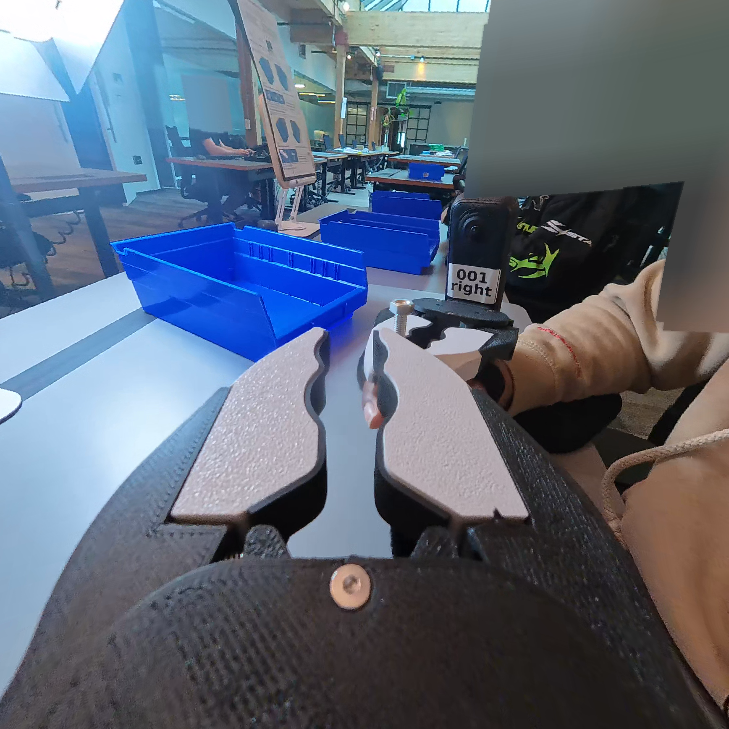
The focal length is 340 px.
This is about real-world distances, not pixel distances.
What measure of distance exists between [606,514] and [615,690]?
29.4cm

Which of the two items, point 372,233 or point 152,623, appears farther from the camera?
point 372,233

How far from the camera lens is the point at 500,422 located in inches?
3.40

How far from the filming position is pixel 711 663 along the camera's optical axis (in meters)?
0.191

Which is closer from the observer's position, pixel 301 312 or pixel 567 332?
pixel 567 332

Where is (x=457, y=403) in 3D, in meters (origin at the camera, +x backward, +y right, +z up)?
(-0.091, 0.025, -0.010)

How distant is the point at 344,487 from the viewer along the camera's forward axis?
0.278 meters

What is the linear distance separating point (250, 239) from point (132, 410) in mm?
375

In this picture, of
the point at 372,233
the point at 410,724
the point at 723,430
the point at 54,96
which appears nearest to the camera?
the point at 410,724

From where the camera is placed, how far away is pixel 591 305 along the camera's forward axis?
0.381 meters

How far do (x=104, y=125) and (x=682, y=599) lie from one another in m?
6.276

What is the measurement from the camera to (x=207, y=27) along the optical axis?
4653 mm

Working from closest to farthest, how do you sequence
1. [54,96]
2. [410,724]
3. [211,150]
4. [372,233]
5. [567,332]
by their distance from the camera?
[410,724], [567,332], [54,96], [372,233], [211,150]

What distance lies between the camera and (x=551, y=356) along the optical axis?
1.062 feet

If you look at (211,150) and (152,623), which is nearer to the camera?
(152,623)

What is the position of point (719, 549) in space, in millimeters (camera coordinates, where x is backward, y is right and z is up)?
(-206, 204, -106)

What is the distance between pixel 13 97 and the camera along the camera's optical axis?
3.082 m

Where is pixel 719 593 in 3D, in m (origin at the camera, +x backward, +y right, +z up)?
(-0.198, 0.196, -0.126)

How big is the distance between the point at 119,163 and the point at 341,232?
5598 millimetres

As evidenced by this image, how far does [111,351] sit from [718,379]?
0.589 m

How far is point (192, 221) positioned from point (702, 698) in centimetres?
483.2

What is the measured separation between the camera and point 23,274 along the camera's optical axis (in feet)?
7.029

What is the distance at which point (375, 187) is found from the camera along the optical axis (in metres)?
2.800
